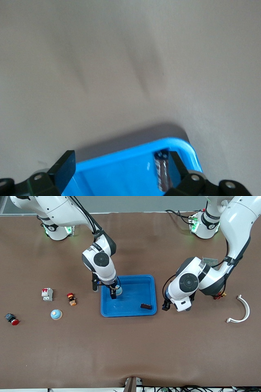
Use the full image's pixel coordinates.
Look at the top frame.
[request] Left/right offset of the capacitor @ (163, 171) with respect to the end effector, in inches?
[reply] Right: 2 inches.
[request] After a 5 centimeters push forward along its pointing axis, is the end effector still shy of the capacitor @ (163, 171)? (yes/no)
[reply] Yes.
